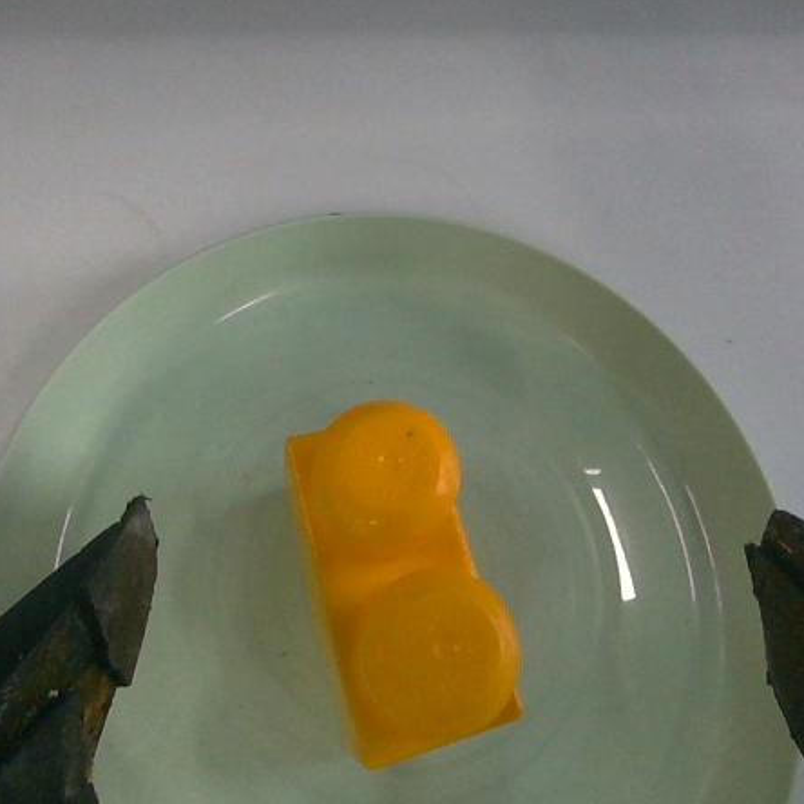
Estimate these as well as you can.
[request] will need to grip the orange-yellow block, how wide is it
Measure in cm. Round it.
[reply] ~3 cm.
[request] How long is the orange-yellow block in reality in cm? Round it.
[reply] ~6 cm.
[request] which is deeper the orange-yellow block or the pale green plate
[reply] The pale green plate.
